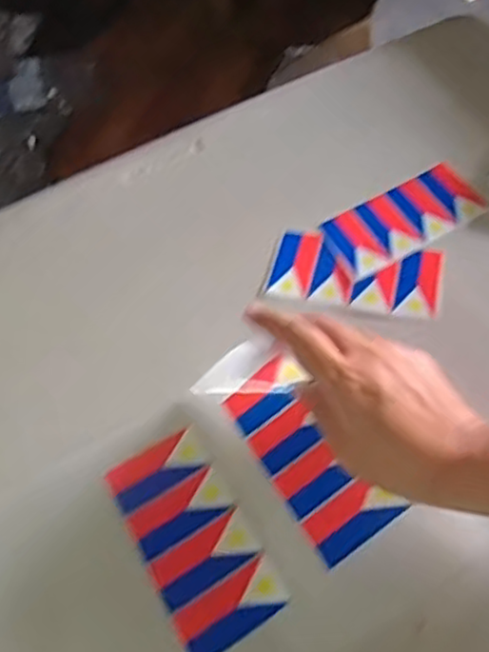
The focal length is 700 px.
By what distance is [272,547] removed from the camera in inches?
16.99

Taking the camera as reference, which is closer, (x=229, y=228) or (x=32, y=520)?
(x=32, y=520)

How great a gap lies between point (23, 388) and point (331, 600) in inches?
9.85

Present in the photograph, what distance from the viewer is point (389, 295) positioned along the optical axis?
1.668ft

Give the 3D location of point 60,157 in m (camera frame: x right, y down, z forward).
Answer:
(-0.400, -0.367, 1.502)

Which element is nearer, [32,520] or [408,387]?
[408,387]

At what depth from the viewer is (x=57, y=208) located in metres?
0.579

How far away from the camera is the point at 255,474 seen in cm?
45.5

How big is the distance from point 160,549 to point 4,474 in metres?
0.118

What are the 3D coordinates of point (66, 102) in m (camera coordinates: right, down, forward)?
(-0.406, -0.508, 1.551)

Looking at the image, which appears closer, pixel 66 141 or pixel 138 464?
pixel 138 464

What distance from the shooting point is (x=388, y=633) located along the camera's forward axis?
405mm

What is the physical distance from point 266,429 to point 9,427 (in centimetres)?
17.6

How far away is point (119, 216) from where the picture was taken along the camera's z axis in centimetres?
57.3

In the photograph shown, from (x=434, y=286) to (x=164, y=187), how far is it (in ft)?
0.785

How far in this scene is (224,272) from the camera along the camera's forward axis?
54.5 cm

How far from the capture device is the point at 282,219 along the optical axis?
0.561 meters

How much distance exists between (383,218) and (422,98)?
135 mm

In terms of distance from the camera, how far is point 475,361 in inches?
19.05

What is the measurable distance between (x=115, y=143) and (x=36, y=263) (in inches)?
40.44

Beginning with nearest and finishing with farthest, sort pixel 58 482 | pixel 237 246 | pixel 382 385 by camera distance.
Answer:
pixel 382 385, pixel 58 482, pixel 237 246

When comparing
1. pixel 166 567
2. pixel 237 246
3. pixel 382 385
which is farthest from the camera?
pixel 237 246

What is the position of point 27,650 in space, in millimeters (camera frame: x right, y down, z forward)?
(-122, 179, 438)
